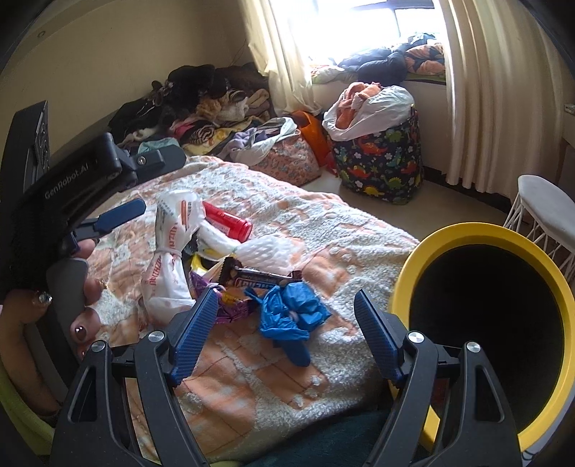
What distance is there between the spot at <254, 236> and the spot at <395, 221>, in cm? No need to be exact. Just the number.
89
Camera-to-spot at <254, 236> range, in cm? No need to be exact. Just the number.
31
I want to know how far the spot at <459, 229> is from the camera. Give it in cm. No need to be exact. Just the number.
20
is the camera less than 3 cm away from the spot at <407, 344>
no
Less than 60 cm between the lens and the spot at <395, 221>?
no
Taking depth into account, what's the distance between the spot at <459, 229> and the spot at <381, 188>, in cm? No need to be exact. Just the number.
92
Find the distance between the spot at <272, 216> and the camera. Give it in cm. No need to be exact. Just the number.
34
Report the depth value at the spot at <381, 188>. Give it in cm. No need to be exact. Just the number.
104
